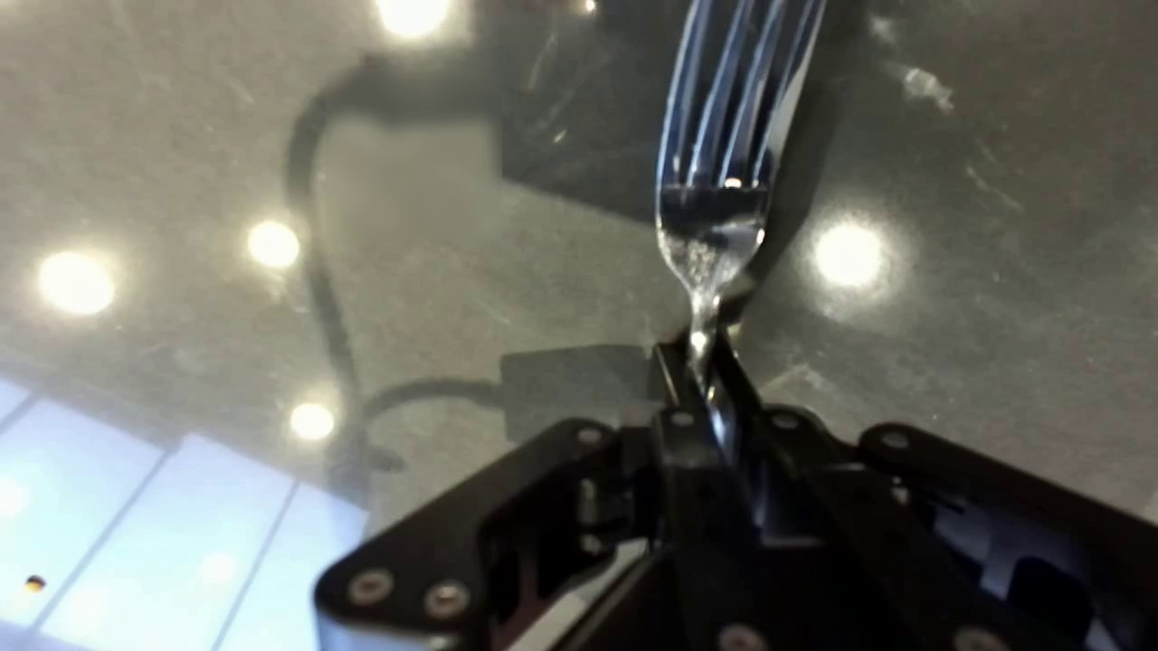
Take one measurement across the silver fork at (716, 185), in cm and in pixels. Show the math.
True size ≈ 2.6 cm
Endpoints: (657, 170), (768, 199)
Size in pixels = √((768 - 657)² + (199 - 170)²) = 115 px
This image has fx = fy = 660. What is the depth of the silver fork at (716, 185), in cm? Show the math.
Depth = focal length × true size / size in pixels = 660 × 2.6 / 115 = 14.9 cm
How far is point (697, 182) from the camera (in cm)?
14.5
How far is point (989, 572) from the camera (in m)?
0.11
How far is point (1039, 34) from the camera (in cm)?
13.4
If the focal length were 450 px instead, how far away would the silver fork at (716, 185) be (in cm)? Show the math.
Depth = focal length × true size / size in pixels = 450 × 2.6 / 115 = 10.2 cm
